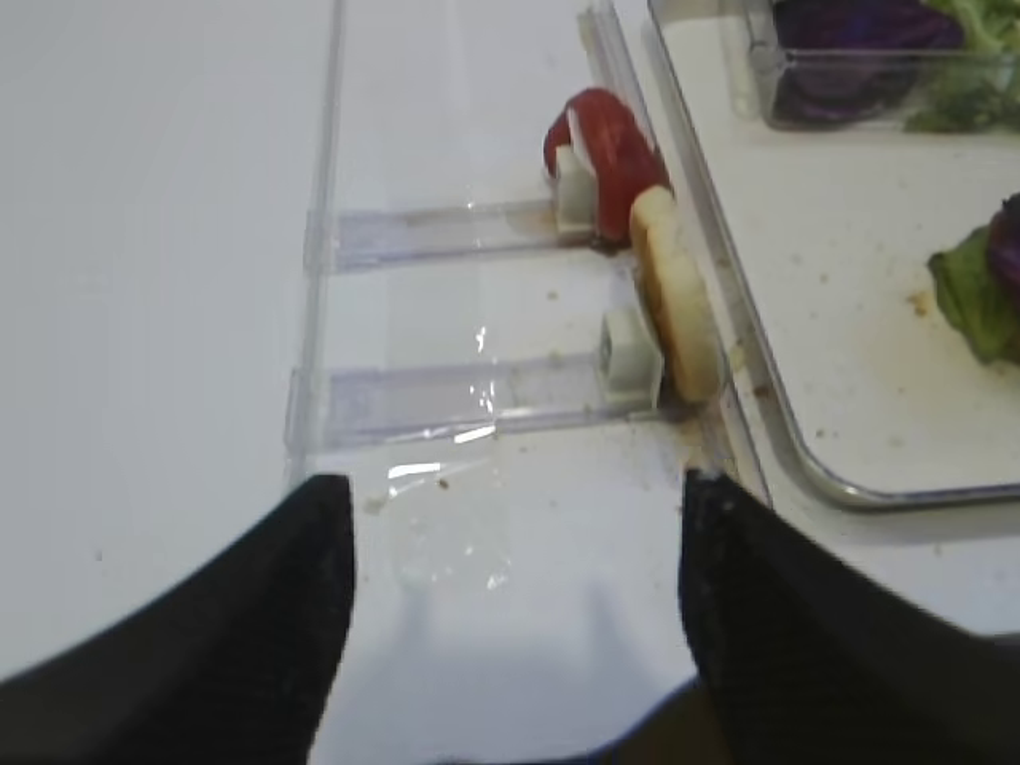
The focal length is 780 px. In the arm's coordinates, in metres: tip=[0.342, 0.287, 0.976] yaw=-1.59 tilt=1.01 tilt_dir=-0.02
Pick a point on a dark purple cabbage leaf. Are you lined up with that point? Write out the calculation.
Dark purple cabbage leaf: at (837, 88)
Spot straight below the gripper: (515, 736)
Error right in the image ≈ 0.177 m
Error up in the image ≈ 0.310 m
Image right, in the arm's axes = (cos(yaw), sin(yaw)) = (cos(-1.59), sin(-1.59)) = (-0.019, -1.000)
Image up, in the arm's axes = (-sin(yaw), cos(yaw)) = (1.000, -0.019)
Move = error right · image right + error up · image up = 0.177 · (-0.019, -1.000) + 0.310 · (1.000, -0.019) = (0.307, -0.183) m
Target = tip + move = (0.342, 0.287) + (0.307, -0.183) = (0.649, 0.104) m
Length of the move = √(0.307² + (-0.183)²) = 0.357 m
Lined up (within 0.02 m)? 0.357 ≥ 0.02, so no
